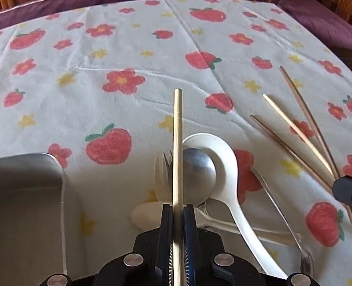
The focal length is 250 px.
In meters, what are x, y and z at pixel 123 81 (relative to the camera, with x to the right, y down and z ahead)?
(-0.070, -0.083, 0.317)

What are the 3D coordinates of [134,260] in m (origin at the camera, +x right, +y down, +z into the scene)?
(-0.014, 0.040, 0.077)

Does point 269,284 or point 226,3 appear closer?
point 269,284

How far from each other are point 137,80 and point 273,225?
0.794 feet

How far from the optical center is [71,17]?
1.484 ft

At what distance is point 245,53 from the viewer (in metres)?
0.38

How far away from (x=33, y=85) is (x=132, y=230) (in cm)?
26.0

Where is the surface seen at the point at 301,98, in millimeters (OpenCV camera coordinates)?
(182, -66, 320)

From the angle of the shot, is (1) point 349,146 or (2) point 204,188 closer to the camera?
(2) point 204,188

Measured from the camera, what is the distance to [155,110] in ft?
0.94

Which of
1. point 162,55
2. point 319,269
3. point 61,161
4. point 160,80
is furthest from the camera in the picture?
point 162,55

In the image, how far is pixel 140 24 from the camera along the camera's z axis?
428 millimetres

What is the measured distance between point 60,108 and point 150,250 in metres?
0.25

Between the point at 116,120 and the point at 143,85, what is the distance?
68mm

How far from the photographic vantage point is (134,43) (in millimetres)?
381

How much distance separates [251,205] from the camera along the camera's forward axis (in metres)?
0.22

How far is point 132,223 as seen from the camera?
0.665 ft

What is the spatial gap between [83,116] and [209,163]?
0.525ft

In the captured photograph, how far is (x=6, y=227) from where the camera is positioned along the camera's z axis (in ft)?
0.60

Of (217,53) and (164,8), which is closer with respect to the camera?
(217,53)

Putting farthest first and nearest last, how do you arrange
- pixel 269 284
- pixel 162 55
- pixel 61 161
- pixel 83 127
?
pixel 162 55 > pixel 83 127 > pixel 61 161 > pixel 269 284

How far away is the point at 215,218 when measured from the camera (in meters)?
0.21

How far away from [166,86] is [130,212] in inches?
6.87
